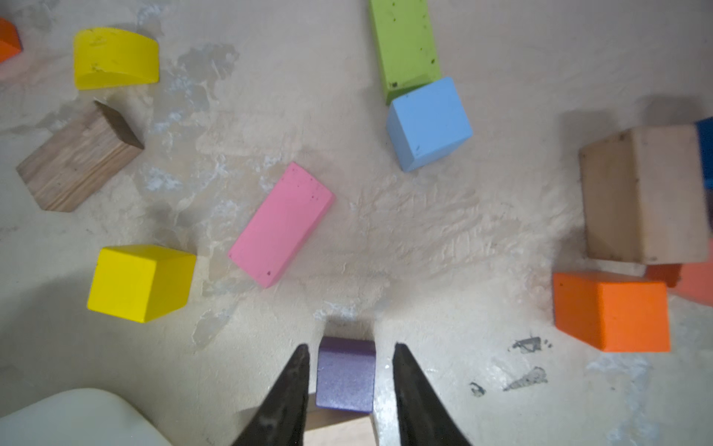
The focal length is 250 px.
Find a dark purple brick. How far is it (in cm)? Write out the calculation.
Pixel: (347, 356)
Opposite edges: (317, 372), (374, 376)
Apparent size = √((374 - 317)² + (376 - 372)²) = 57 px
Physical size ≈ 3.0 cm
Depth = focal length · physical size / apparent size = 250 · 3.0 / 57 = 13.2 cm
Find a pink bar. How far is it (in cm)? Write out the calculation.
Pixel: (290, 212)
Opposite edges: (248, 273), (314, 179)
Apparent size = √((314 - 248)² + (273 - 179)²) = 115 px
Physical size ≈ 6.0 cm
Depth = focal length · physical size / apparent size = 250 · 6.0 / 115 = 13.0 cm
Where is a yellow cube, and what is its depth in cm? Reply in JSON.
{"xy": [142, 274], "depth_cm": 12.3}
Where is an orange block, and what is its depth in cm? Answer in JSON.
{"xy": [610, 309], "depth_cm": 11.4}
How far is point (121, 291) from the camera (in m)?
0.124
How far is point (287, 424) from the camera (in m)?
0.068
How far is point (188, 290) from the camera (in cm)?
15.2
